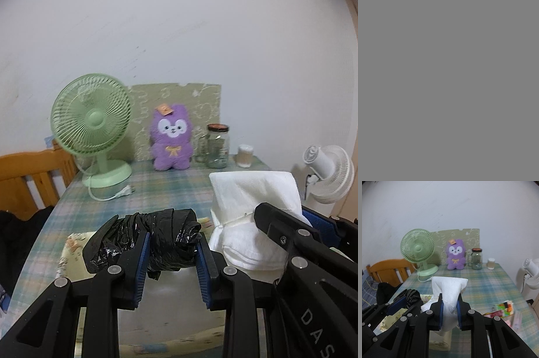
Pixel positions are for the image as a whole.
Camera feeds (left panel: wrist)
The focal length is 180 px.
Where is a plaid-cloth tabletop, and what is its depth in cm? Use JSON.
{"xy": [167, 187], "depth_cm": 49.5}
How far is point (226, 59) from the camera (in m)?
0.49
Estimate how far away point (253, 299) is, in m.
0.05
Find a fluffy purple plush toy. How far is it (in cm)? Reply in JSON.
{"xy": [172, 141], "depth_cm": 54.3}
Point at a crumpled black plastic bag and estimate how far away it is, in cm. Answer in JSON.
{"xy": [172, 240], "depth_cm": 10.8}
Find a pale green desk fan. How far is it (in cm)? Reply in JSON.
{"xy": [94, 128], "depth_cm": 38.4}
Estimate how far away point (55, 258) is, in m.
0.28
